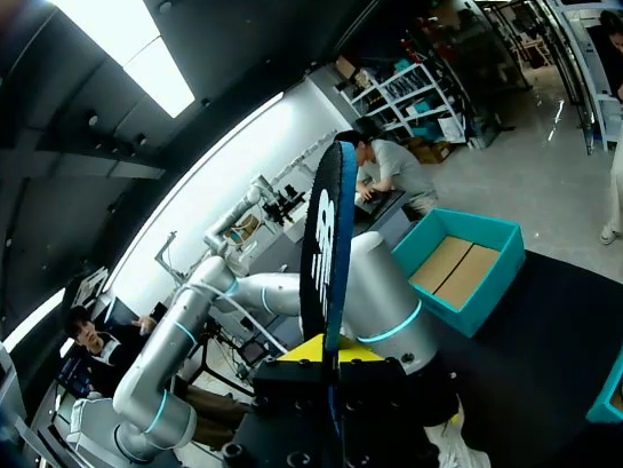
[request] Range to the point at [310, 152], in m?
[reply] Approximately 3.98 meters
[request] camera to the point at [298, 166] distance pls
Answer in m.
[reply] Approximately 4.10 meters
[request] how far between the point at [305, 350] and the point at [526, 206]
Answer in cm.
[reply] Approximately 223 centimeters
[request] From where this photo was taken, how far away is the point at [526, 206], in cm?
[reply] Approximately 140 centimeters
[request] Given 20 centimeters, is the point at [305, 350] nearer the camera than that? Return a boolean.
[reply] True
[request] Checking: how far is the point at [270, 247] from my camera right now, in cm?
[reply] Approximately 260 centimeters
